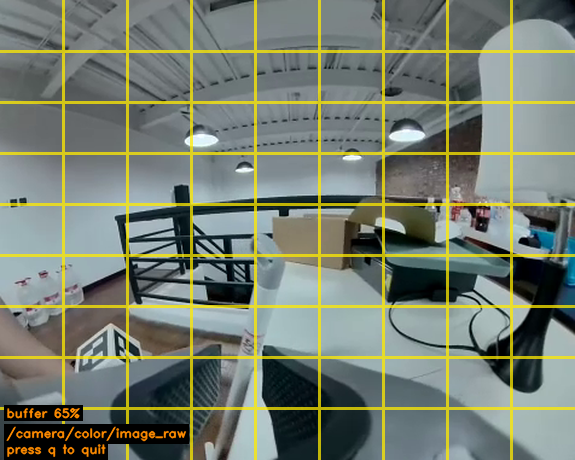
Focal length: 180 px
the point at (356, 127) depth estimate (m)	3.99
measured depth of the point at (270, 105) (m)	3.53
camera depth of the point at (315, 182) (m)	6.12
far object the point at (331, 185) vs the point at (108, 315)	point at (331, 185)
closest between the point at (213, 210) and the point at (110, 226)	point at (213, 210)
